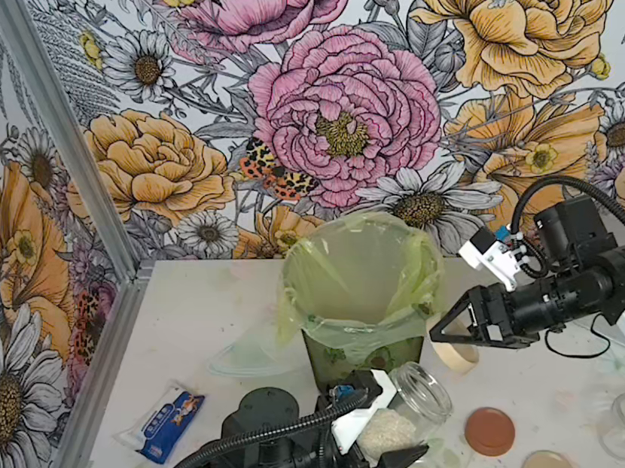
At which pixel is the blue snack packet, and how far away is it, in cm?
(159, 428), 95.1 cm
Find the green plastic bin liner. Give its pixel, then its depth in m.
(364, 285), 0.938 m
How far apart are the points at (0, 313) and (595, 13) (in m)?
1.01
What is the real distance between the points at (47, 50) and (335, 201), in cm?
54.0
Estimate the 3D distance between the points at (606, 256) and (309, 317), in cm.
40.6
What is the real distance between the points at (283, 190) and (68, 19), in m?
0.44
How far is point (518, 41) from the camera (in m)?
0.92
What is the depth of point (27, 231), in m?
0.92
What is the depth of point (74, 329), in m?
1.07
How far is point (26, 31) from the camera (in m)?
0.88
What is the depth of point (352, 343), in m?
0.79
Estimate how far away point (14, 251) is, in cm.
88.7
